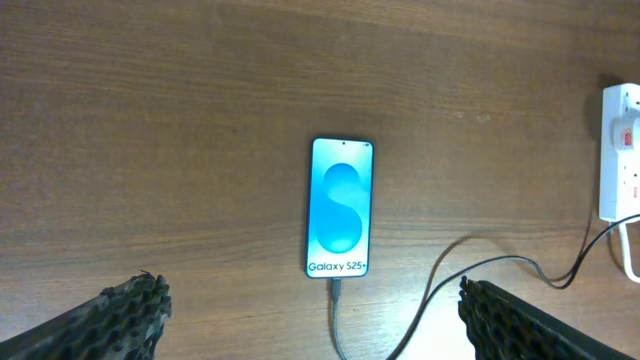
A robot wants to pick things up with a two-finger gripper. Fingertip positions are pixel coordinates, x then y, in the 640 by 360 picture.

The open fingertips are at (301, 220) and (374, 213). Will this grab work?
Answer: Yes

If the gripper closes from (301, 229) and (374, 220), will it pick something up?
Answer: Yes

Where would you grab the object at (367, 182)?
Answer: [[300, 209], [374, 210]]

